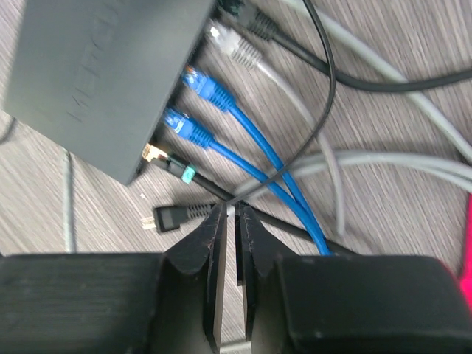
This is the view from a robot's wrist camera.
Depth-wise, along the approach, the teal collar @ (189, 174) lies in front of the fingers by 4cm.
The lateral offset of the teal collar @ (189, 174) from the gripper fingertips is 3cm left.
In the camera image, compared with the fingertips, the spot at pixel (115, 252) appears lower.
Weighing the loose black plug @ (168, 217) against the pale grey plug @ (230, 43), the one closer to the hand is the loose black plug.
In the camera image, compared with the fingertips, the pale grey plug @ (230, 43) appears higher.
